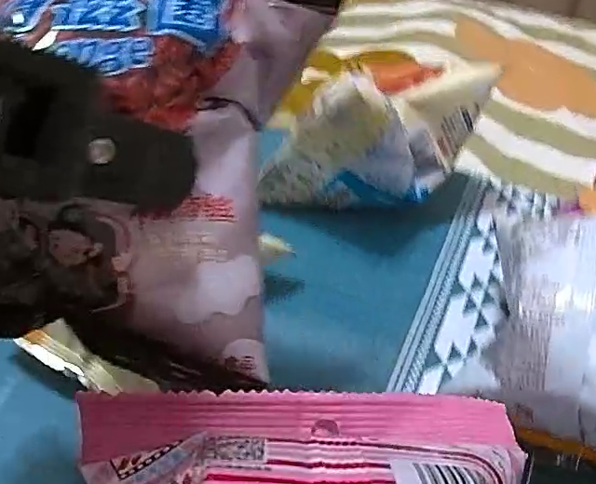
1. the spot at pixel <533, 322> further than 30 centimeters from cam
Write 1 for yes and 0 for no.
0
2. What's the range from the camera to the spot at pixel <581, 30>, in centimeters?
105.9 centimeters.
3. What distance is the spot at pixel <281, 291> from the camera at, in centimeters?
26.7 centimeters.
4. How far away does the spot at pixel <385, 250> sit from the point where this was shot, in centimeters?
28.4 centimeters.
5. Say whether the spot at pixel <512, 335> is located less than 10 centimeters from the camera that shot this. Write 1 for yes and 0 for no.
0
